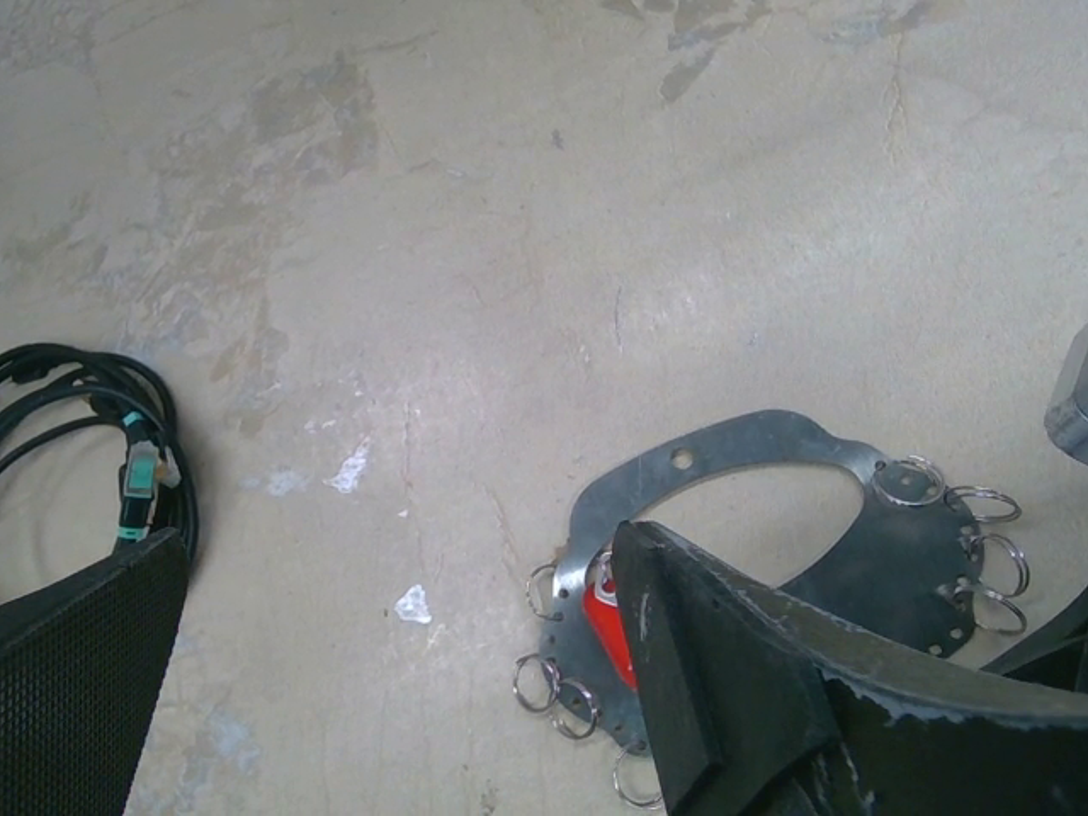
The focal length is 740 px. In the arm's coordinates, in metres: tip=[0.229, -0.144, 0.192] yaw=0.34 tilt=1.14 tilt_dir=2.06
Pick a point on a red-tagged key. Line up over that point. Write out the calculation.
Red-tagged key: at (600, 624)
Spot straight below the gripper: (556, 580)
Gap right in the picture ≈ 0.019 m
Gap up in the picture ≈ -0.017 m
Picture right, in the arm's axes = (cos(yaw), sin(yaw)) = (cos(0.34), sin(0.34)) = (0.943, 0.333)
Picture up, in the arm's axes = (-sin(yaw), cos(yaw)) = (-0.333, 0.943)
Move = gap right × picture right + gap up × picture up = 0.019 × (0.943, 0.333) + (-0.017) × (-0.333, 0.943) = (0.024, -0.010) m
New position = tip + move = (0.229, -0.144) + (0.024, -0.010) = (0.253, -0.154) m
Distance to move = √(0.024² + (-0.010)²) = 0.026 m
Lined up before moving (within 0.02 m)? 0.026 ≥ 0.02, so no
